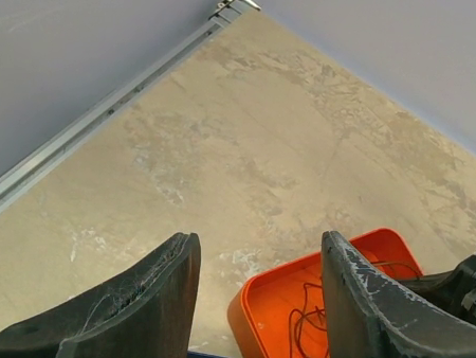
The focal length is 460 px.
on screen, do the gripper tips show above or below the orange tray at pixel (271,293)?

above

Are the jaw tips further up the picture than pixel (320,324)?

yes

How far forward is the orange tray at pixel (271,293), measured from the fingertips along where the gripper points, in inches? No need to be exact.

5 inches

